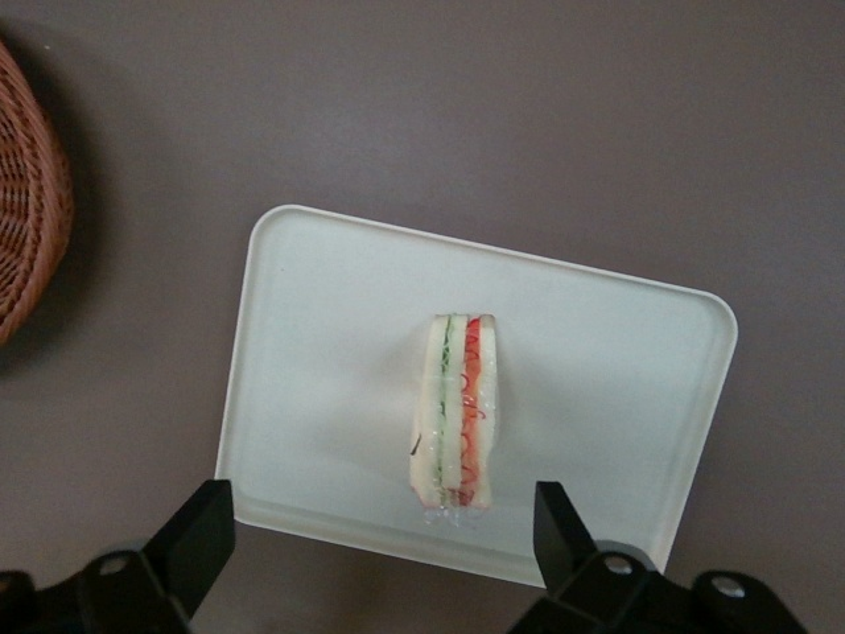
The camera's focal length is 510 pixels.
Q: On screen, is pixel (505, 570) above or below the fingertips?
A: In the frame, pixel (505, 570) is below the fingertips.
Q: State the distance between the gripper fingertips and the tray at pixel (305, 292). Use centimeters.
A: 26.7cm in a straight line.
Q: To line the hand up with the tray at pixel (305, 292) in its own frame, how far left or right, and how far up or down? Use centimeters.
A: The gripper should go 8.2cm to the left and 3.6cm up.
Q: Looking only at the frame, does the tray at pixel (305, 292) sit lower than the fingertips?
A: No.
